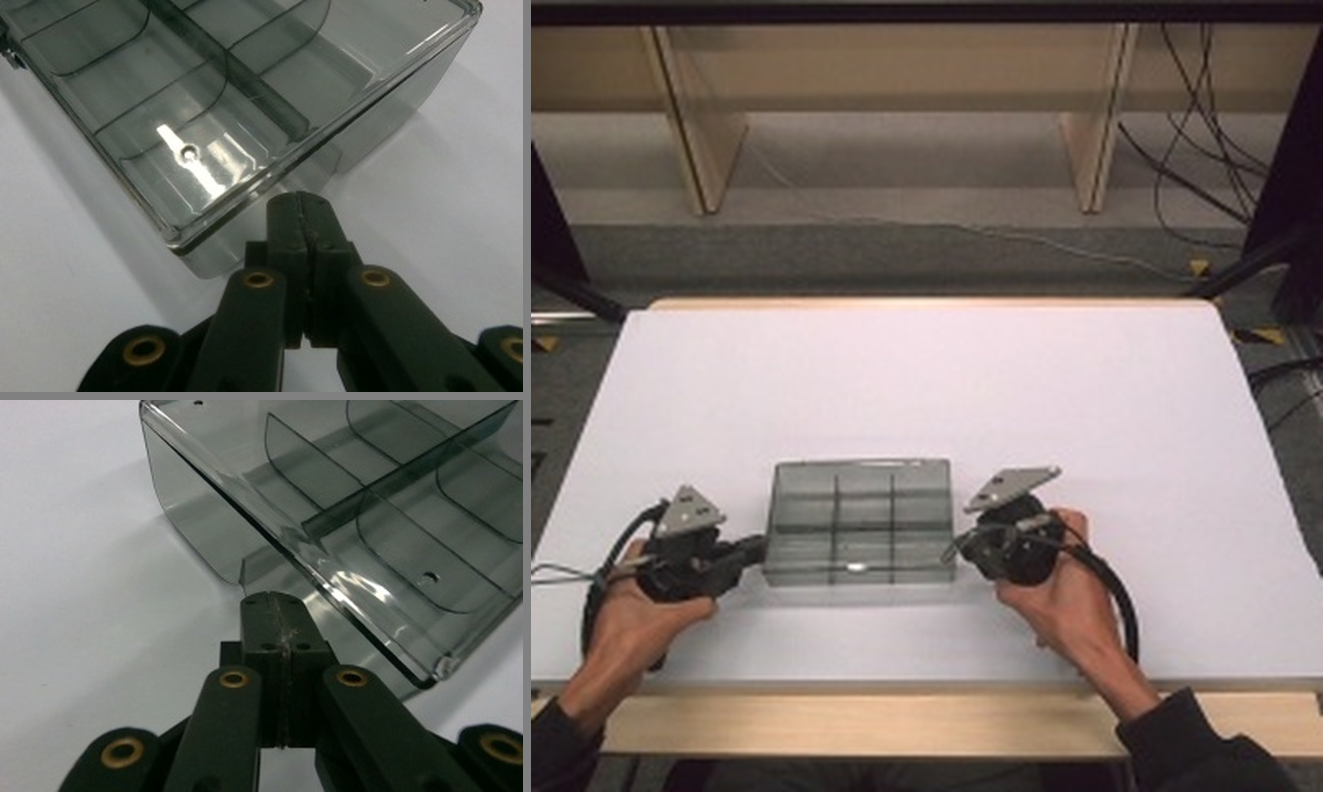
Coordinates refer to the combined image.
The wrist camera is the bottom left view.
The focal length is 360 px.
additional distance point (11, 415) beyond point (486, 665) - 5 centimetres
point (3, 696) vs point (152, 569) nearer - point (3, 696)
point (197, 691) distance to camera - 12 centimetres
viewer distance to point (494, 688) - 13 centimetres
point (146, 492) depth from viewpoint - 16 centimetres
